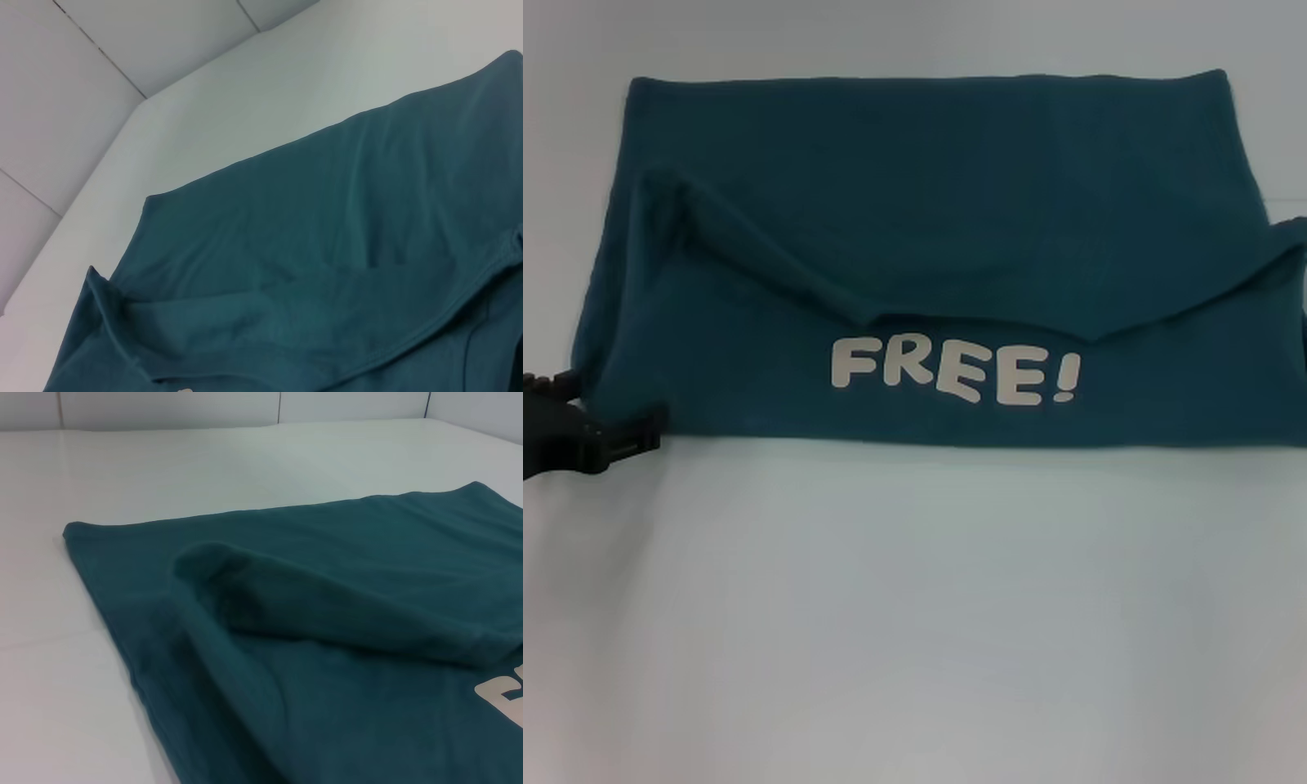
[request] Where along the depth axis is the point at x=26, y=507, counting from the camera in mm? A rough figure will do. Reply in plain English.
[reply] The distance between the lens and the point at x=26, y=507 is 518 millimeters.
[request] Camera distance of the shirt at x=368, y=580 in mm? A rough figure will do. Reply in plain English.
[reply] Seen from the camera, the shirt at x=368, y=580 lies at a depth of 424 millimeters.
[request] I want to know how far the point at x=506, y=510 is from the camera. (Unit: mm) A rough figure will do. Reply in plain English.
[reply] The point at x=506, y=510 lies at roughly 582 millimeters from the camera.
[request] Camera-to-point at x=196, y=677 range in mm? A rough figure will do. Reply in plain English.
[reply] The distance from the camera to the point at x=196, y=677 is 296 millimeters.
